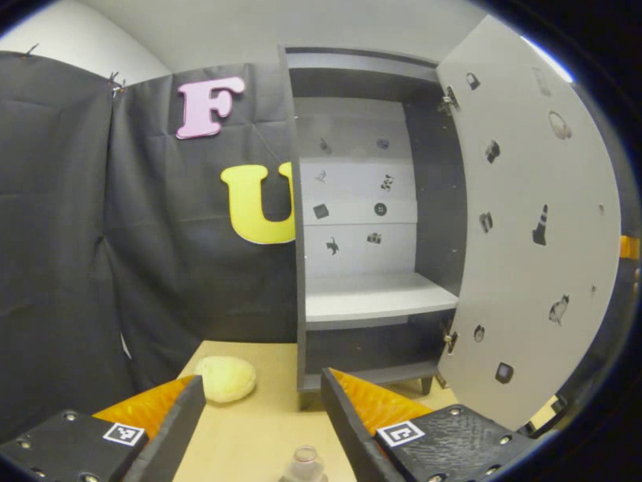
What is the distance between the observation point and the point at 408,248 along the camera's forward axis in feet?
2.555

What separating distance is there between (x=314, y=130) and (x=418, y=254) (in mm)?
531

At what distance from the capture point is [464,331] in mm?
463

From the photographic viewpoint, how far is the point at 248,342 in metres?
0.884

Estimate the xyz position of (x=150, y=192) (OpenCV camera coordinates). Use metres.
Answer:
(-0.631, -0.221, 0.777)

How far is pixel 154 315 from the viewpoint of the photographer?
2.648ft

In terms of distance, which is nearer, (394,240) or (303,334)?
(303,334)

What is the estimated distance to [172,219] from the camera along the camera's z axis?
79.3cm

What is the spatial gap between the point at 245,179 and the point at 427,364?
867 millimetres

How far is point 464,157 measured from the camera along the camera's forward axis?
463 mm

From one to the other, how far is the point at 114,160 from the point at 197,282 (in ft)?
2.196

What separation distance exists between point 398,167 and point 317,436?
0.876 m

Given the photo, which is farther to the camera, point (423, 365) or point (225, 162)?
point (225, 162)

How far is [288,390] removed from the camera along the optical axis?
627mm

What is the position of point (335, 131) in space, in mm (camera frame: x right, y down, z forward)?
(59, -374, 709)

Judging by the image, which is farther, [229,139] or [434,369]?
[229,139]

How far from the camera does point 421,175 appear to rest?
2.294 feet

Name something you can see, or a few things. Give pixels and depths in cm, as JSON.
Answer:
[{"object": "grey cabinet", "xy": [367, 224], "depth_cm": 75.6}]
